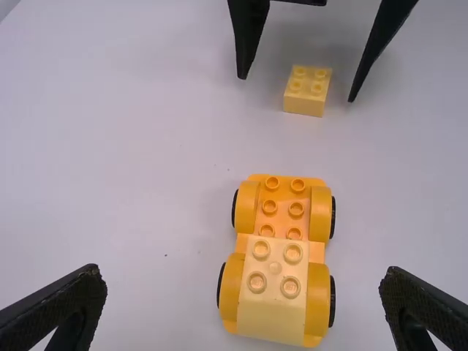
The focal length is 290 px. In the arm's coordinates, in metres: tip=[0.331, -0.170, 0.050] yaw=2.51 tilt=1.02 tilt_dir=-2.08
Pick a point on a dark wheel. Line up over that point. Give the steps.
Dark wheel: at (220, 279)
Going straight down, the gripper lands at: (260, 302)
Offset right in the picture ≈ -0.022 m
Offset up in the picture ≈ 0.013 m
Picture right, in the arm's axes = (cos(yaw), sin(yaw)) = (cos(2.51), sin(2.51)) = (-0.807, 0.590)
Picture up, in the arm's axes = (-sin(yaw), cos(yaw)) = (-0.590, -0.807)
Move = offset right · picture right + offset up · picture up = -0.022 · (-0.807, 0.590) + 0.013 · (-0.590, -0.807) = (0.010, -0.023) m
Target = tip + move = (0.331, -0.170) + (0.010, -0.023) = (0.341, -0.193) m
Length of the move = √(0.010² + (-0.023)²) = 0.025 m
Lined up already (within 0.02 m)? 0.025 ≥ 0.02, so no
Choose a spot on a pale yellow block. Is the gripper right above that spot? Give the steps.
Pale yellow block: at (273, 283)
Going straight down, the gripper lands at: (260, 302)
Offset right in the picture ≈ 0.007 m
Offset up in the picture ≈ 0.009 m
Picture right, in the arm's axes = (cos(yaw), sin(yaw)) = (cos(2.51), sin(2.51)) = (-0.807, 0.590)
Picture up, in the arm's axes = (-sin(yaw), cos(yaw)) = (-0.590, -0.807)
Move = offset right · picture right + offset up · picture up = 0.007 · (-0.807, 0.590) + 0.009 · (-0.590, -0.807) = (-0.011, -0.003) m
Target = tip + move = (0.331, -0.170) + (-0.011, -0.003) = (0.320, -0.173) m
Length of the move = √((-0.011)² + (-0.003)²) = 0.011 m
Lined up (within 0.02 m)? 0.011 < 0.02, so yes
